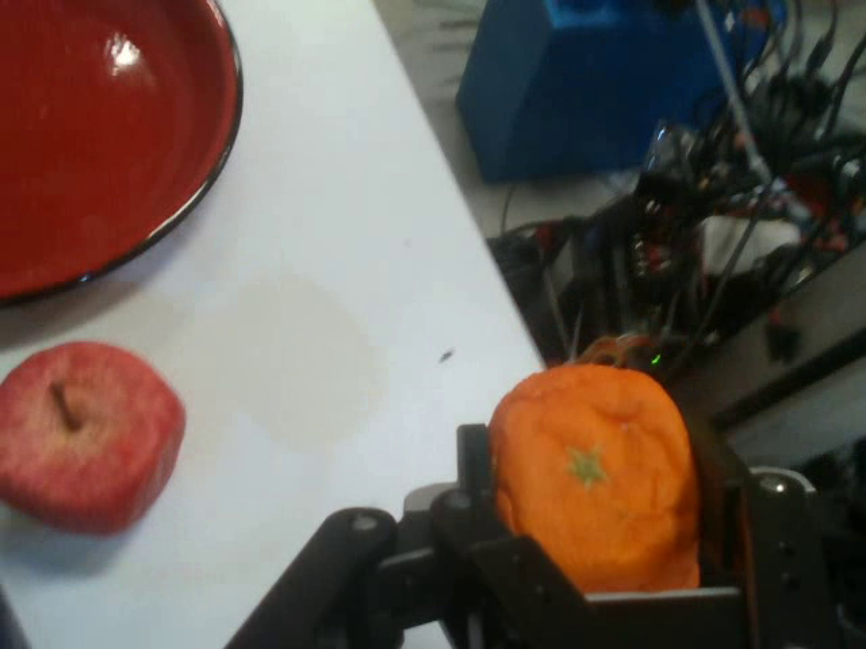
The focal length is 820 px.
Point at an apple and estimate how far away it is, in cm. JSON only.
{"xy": [83, 433], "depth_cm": 29.2}
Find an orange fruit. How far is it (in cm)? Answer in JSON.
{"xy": [594, 473], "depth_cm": 15.7}
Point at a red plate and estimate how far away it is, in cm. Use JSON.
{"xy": [95, 135], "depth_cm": 40.5}
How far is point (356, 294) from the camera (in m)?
0.41
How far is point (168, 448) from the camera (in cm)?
30.6
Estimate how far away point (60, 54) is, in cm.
42.1
